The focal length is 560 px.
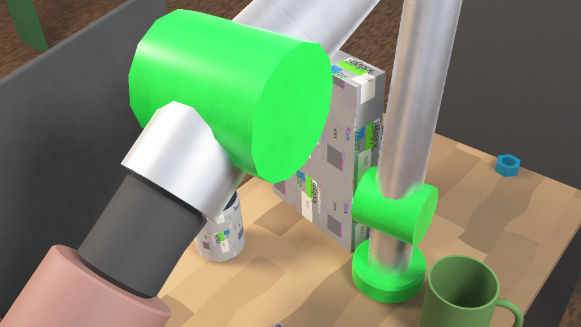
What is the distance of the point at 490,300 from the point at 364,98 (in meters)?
0.307

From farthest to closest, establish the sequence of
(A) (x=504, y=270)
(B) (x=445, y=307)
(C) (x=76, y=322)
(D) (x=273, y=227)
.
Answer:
1. (D) (x=273, y=227)
2. (A) (x=504, y=270)
3. (B) (x=445, y=307)
4. (C) (x=76, y=322)

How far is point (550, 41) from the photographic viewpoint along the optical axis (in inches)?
42.48

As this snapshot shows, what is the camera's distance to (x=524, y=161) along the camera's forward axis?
4.108 feet

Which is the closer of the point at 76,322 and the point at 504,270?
the point at 76,322

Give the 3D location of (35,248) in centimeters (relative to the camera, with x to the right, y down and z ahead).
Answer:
(-22.3, 7.4, 49.2)

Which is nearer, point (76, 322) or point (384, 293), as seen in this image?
point (76, 322)

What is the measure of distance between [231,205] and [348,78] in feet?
0.856

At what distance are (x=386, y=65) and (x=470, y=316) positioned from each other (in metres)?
2.178

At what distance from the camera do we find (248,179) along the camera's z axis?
2113 millimetres

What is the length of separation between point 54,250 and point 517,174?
895mm

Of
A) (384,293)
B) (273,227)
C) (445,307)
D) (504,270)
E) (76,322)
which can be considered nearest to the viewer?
(76,322)

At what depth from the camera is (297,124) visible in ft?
1.047

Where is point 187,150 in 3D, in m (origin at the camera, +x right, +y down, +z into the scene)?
(-0.054, -0.007, 0.294)

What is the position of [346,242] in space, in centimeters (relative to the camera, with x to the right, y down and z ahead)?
(8.8, 12.5, 88.1)

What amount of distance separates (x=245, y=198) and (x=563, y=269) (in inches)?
32.46

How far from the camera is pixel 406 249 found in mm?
773

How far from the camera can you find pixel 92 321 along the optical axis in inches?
10.68

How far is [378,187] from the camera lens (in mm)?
727

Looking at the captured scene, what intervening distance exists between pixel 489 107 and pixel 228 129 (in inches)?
42.02

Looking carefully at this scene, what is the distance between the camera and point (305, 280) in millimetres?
846

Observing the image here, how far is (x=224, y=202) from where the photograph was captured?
1.034ft

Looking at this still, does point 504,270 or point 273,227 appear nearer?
point 504,270
